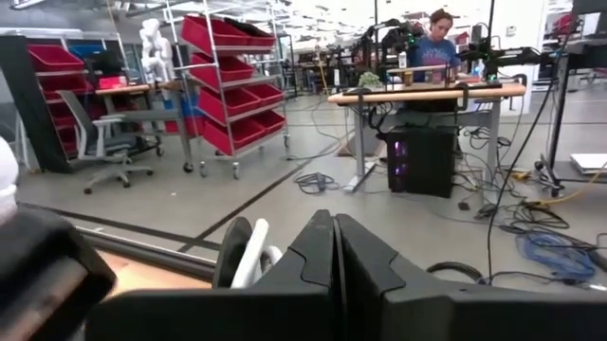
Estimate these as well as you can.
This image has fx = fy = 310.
What distance separates point (373, 170) from the camera? Reply in plain English. 290 centimeters from the camera.
What distance separates point (128, 116) from the camera? Reply in plain English. 321 centimeters from the camera.
What distance separates point (261, 140) from the camera? Reply in plain English. 340 centimeters from the camera.
What distance separates point (193, 178) from the camera? Reply in plain English. 319 centimeters from the camera.
What distance separates point (517, 91) from the camera? Reply in plain English. 174 centimeters from the camera.
What distance separates point (129, 113) from the camera? Reply in plain English. 326 centimeters from the camera.
Say the depth of point (410, 255). Reply in plain English. It's about 164 centimeters away.
How long would a straight line from point (261, 140) to point (193, 178) be? Reply in plain English. Best guess: 82 centimeters.
